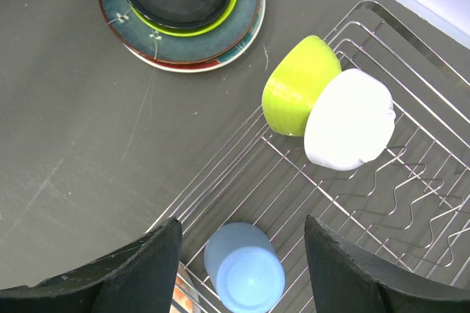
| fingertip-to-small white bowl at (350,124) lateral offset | 0.10 m right |
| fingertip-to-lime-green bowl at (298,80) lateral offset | 0.05 m right |
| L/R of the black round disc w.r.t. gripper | left |
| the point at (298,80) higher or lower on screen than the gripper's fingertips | higher |
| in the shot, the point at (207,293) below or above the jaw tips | below |
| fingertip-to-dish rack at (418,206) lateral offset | 0.25 m right |
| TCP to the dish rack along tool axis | 0.18 m |
